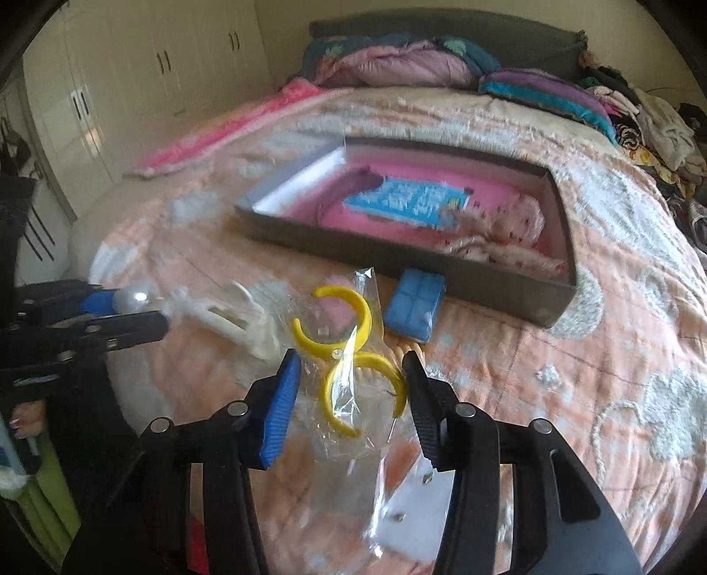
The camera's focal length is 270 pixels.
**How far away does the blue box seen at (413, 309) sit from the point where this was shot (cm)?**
~16.4 cm

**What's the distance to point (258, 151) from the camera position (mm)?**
~480 mm

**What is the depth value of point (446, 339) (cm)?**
~16.9 cm

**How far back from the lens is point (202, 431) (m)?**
~0.061 m

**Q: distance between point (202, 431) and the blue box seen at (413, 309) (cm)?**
~13.4 cm

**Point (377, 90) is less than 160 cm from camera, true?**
yes

